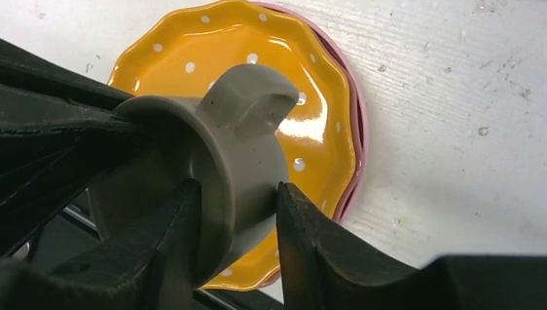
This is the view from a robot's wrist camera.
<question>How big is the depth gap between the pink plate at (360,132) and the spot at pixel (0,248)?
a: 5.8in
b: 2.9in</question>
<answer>a</answer>
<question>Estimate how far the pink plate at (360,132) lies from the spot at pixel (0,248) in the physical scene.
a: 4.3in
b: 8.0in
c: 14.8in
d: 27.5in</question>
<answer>b</answer>
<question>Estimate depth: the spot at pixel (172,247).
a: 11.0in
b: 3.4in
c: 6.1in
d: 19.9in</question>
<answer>b</answer>
